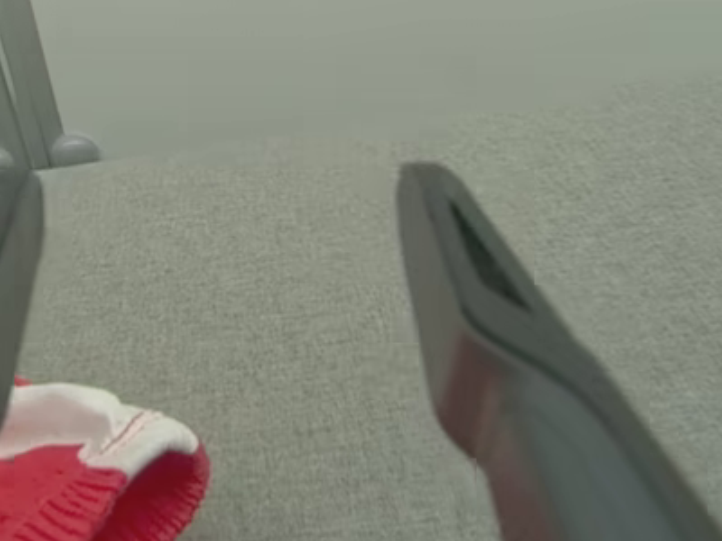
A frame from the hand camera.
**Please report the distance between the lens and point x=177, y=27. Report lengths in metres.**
approx. 0.661 metres

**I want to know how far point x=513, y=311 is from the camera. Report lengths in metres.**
approx. 0.090 metres

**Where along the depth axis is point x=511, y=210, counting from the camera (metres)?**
approx. 0.350 metres

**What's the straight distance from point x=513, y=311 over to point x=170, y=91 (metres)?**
approx. 0.641 metres

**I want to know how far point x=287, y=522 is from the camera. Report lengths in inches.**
approx. 9.4 inches

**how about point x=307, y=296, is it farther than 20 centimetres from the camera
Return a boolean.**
true

